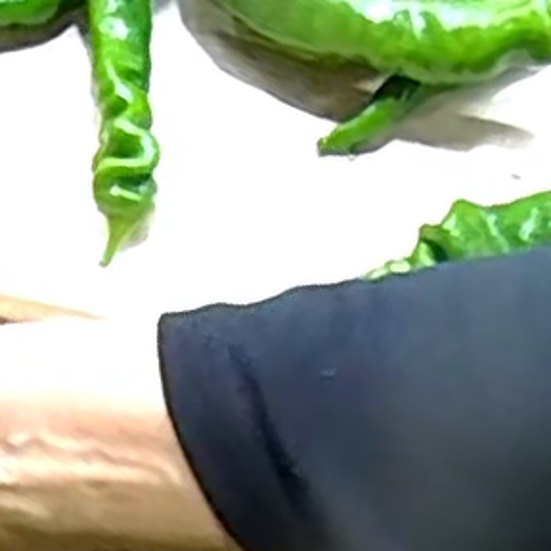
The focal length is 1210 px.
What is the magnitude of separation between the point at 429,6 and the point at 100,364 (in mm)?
293

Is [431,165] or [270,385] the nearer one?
[270,385]

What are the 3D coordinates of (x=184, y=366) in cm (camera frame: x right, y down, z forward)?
(-2.2, 2.2, 29.5)

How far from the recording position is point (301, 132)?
57.6 cm

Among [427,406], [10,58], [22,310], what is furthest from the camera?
[10,58]

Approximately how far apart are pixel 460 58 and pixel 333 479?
11.35 inches

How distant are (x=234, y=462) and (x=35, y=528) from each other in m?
0.054

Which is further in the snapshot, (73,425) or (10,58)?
(10,58)

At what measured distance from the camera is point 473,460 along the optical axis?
0.923 ft

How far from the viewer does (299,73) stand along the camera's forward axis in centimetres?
58.3

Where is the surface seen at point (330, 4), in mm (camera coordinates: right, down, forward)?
(23, -118, 537)

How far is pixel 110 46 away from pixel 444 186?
0.546ft

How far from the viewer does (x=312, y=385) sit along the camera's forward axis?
0.940 feet

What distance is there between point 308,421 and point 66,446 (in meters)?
0.060

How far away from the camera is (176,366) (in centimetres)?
29.6

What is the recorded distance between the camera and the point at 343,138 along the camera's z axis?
0.555 meters

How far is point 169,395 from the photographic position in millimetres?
293

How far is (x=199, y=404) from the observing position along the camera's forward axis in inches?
11.43

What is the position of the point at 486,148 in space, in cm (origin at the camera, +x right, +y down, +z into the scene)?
(9.5, -5.8, 56.1)

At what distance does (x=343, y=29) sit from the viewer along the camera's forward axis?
537 millimetres

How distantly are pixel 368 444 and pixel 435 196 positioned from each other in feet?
0.998

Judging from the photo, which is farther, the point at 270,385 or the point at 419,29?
the point at 419,29

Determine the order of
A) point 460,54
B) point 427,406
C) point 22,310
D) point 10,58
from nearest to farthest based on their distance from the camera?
1. point 427,406
2. point 22,310
3. point 460,54
4. point 10,58
